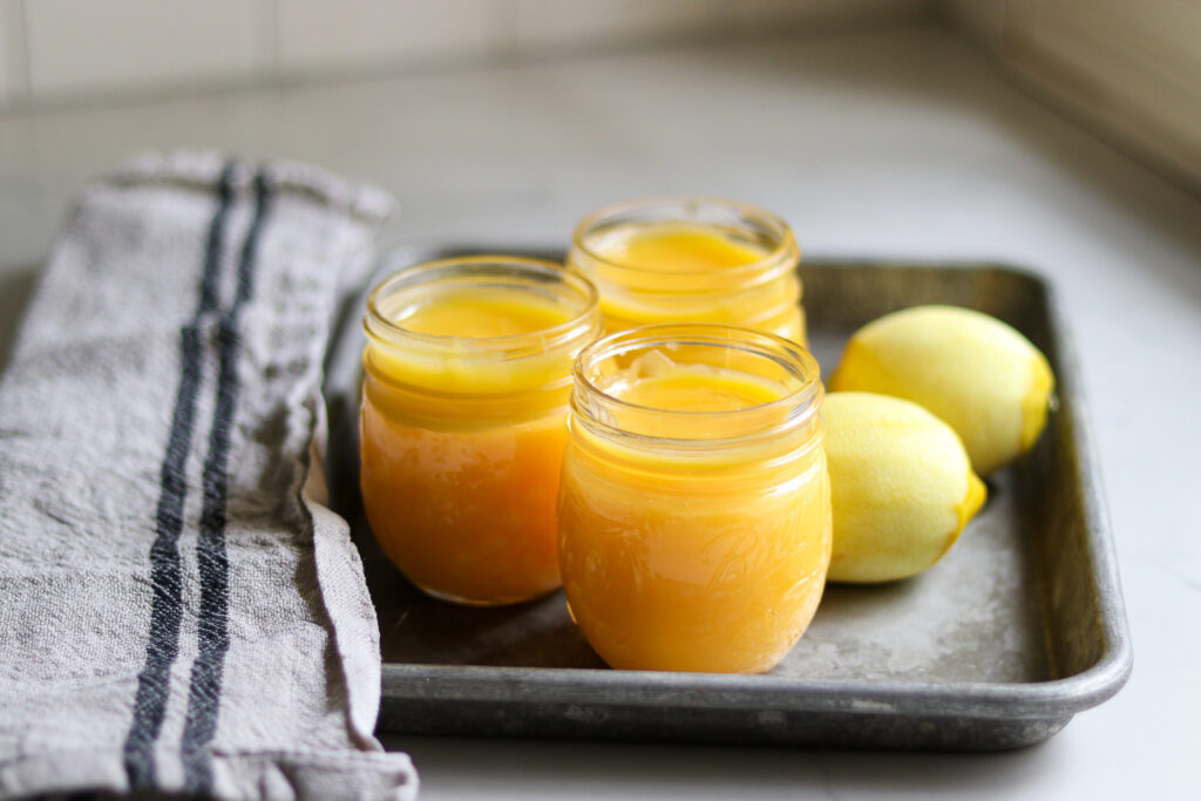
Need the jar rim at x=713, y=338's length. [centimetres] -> 7.0cm
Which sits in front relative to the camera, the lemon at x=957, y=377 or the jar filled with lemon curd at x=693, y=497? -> the jar filled with lemon curd
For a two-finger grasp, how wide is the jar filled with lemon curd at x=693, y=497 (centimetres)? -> 7.2cm
